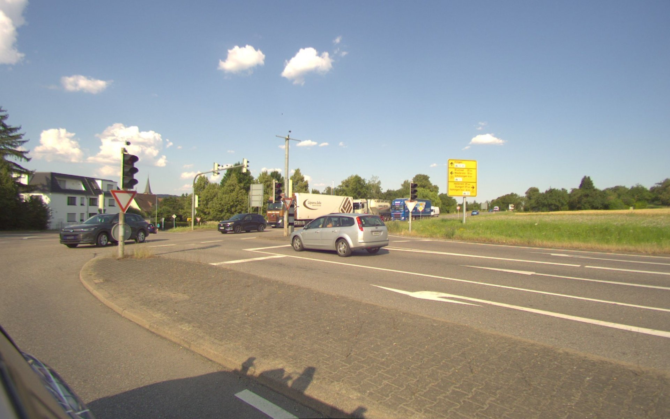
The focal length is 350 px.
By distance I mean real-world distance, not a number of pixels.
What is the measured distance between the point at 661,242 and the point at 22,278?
20461mm

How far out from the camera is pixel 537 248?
14.6 m

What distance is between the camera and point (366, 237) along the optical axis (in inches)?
460

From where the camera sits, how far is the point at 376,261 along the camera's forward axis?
36.3ft

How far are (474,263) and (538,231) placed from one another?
33.2 feet

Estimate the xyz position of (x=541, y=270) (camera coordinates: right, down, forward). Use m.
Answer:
(5.39, 1.55, 8.88)

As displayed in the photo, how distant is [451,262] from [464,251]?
137 inches

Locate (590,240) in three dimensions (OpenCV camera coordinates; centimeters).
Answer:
(1080, 129, 1443)

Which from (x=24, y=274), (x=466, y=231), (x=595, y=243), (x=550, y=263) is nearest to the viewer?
(x=24, y=274)

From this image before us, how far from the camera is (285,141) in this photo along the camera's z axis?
22121mm

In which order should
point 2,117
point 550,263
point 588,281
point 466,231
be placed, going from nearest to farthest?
point 588,281, point 550,263, point 466,231, point 2,117

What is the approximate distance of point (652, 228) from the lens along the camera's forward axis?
47.0ft

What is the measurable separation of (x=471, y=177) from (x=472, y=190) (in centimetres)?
87

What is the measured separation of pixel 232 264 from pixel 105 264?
11.9ft

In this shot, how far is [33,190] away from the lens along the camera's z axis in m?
50.2

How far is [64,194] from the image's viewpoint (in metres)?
61.9

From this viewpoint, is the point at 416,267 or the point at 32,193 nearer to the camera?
the point at 416,267

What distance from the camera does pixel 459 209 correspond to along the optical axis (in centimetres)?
6701

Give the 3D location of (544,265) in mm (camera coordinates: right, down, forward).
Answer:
(5969, 1551, 9672)

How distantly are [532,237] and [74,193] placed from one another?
244ft

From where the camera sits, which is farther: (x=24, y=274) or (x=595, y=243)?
(x=595, y=243)

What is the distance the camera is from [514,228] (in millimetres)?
19386

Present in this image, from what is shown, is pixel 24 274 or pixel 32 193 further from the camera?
pixel 32 193
